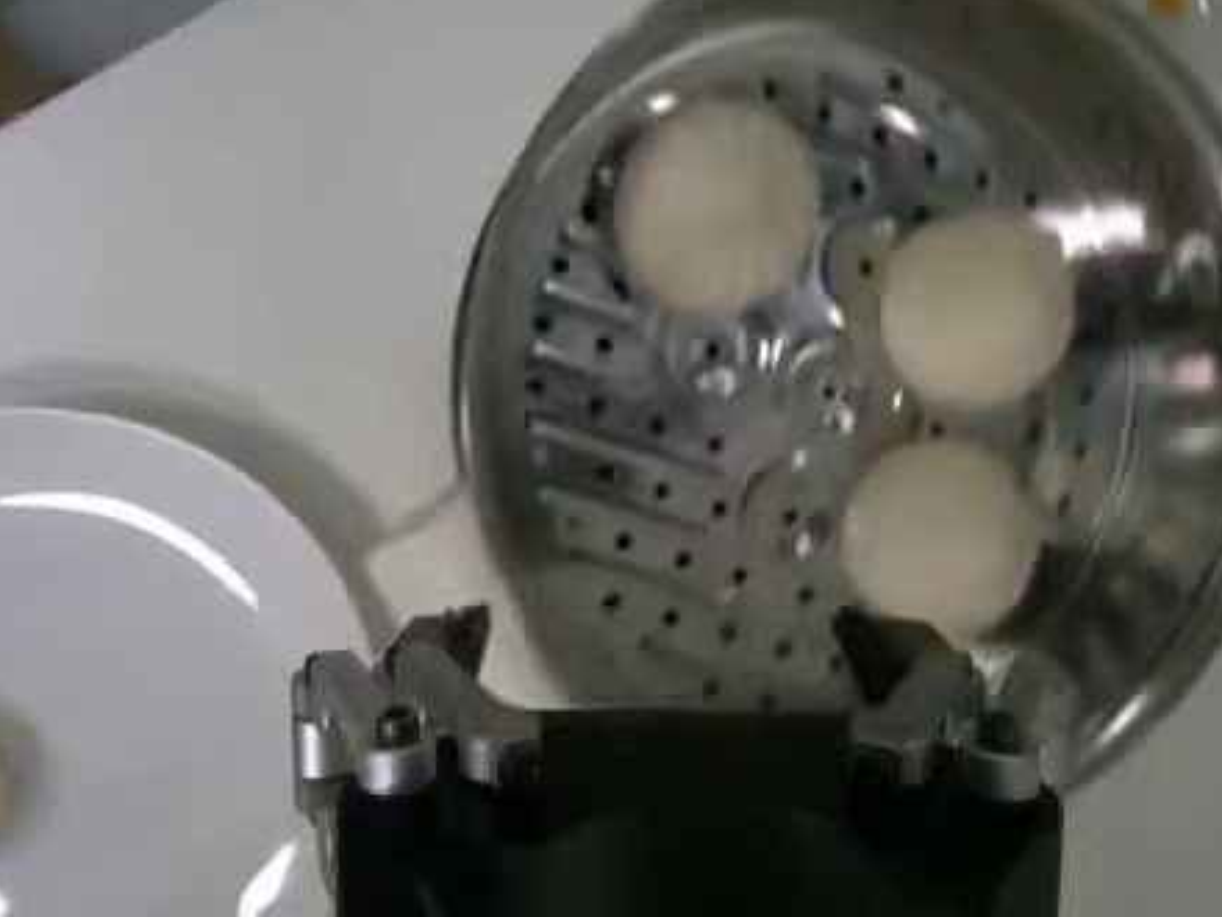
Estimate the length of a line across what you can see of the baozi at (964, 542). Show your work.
Actual size ≈ 7.4 cm
Edges: (850, 495), (1032, 571)
Size in the image = √((1032 − 850)² + (571 − 495)²) = 197 px
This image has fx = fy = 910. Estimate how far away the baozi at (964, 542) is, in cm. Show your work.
Distance = focal length × actual size ÷ size in the image = 910 × 7.4 ÷ 197 = 34.2 cm
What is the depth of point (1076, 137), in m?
0.362
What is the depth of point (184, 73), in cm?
44.4
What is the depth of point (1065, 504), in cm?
39.8
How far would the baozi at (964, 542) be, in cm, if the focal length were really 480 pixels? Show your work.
Distance = focal length × actual size ÷ size in the image = 480 × 7.4 ÷ 197 = 18.0 cm
